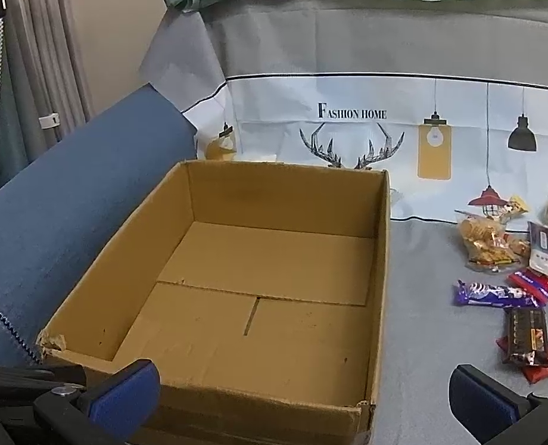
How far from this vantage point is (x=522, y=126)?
2.160 ft

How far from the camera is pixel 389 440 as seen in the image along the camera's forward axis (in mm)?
347

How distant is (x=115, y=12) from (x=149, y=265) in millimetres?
758

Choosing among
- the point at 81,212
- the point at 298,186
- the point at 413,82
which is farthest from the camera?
the point at 413,82

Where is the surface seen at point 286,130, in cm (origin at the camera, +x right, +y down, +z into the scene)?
(2.1, -16.1, 76.7)

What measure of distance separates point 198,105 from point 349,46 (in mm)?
271

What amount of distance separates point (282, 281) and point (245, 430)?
224 mm

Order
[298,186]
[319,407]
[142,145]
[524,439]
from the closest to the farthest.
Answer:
[524,439], [319,407], [298,186], [142,145]

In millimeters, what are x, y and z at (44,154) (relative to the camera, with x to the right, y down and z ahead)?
(-319, -99, 560)

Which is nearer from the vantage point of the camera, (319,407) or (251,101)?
(319,407)

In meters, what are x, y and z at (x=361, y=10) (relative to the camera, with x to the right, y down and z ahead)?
(0.139, -0.358, 0.678)

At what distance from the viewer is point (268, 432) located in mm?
287

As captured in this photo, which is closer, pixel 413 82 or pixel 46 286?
pixel 46 286

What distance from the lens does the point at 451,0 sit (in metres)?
0.632

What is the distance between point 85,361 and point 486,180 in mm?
634

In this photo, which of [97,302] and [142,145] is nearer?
[97,302]

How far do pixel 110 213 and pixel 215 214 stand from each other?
0.476 ft

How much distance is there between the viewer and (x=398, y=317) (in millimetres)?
471

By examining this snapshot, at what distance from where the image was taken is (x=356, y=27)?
692 millimetres

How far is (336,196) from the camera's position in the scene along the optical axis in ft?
1.757

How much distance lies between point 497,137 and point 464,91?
9.6 cm

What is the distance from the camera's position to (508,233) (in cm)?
57.2

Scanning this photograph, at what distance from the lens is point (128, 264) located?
1.494 ft
